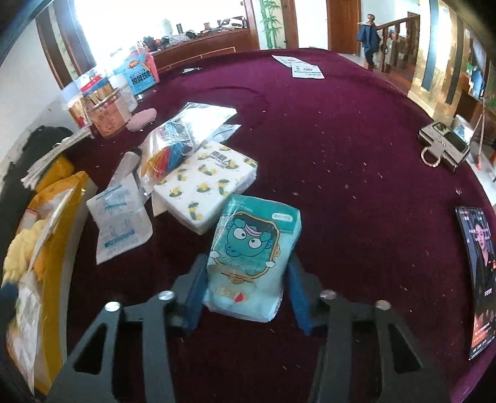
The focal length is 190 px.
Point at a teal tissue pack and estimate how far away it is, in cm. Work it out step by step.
Location: (257, 232)
Edge pixels: (211, 247), (285, 267)
Span in pixels = √((285 − 211)² + (267 − 247)²) = 77 px
True span ≈ 4.5 cm
Depth = focal length × true span ÷ span in pixels = 190 × 4.5 ÷ 77 = 11.1 cm
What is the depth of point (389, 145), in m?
0.172
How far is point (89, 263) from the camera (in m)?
0.140
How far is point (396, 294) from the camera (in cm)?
9.3
